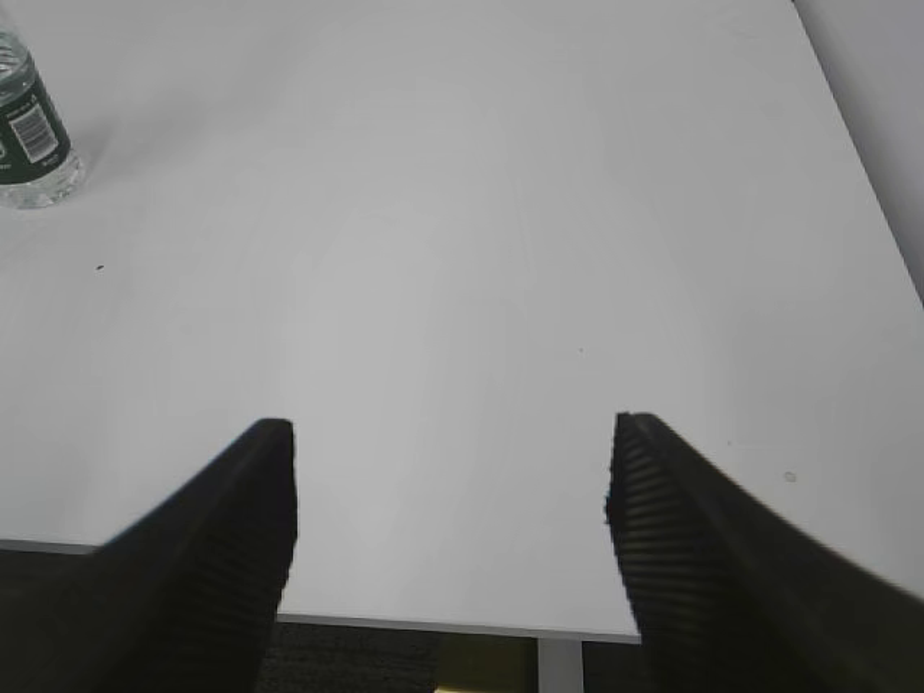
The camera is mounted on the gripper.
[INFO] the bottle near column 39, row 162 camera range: 0.427 meters
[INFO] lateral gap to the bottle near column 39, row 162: left: 0.244 meters
